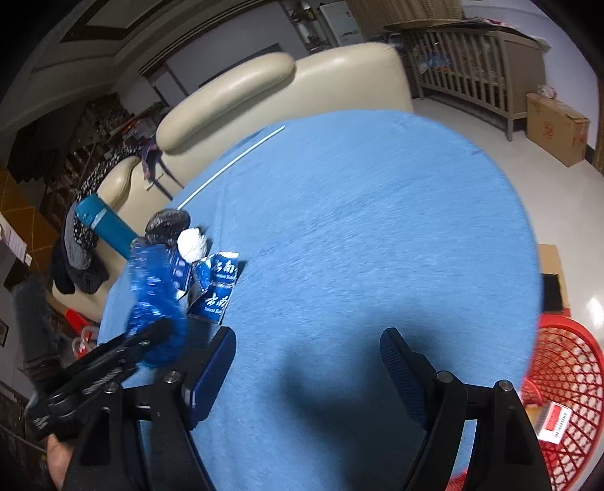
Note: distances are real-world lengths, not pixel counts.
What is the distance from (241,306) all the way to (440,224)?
0.765 feet

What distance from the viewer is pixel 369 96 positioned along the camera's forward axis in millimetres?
594

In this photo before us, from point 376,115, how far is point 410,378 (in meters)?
0.541

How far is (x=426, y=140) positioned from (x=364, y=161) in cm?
11.7

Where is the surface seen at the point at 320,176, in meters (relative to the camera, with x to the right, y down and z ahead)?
(0.024, -0.141, 0.347)

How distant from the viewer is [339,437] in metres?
0.137

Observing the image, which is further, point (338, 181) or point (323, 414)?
point (338, 181)

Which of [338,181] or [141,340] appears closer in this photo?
[141,340]

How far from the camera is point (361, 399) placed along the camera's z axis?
0.492 feet

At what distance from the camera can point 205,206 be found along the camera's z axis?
47.7 cm

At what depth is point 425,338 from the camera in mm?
156

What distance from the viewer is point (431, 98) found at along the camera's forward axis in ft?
5.709

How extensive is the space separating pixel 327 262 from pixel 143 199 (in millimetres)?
865

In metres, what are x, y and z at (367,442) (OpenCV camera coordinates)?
(0.045, 0.127, 0.127)

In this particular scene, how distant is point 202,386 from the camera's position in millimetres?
71

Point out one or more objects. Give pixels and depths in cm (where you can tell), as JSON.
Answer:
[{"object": "red mesh plastic basket", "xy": [562, 377]}, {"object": "round blue cloth-covered table", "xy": [377, 234], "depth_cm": 23.4}]

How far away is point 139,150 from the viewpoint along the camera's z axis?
2.427ft

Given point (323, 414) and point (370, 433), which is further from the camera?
point (323, 414)
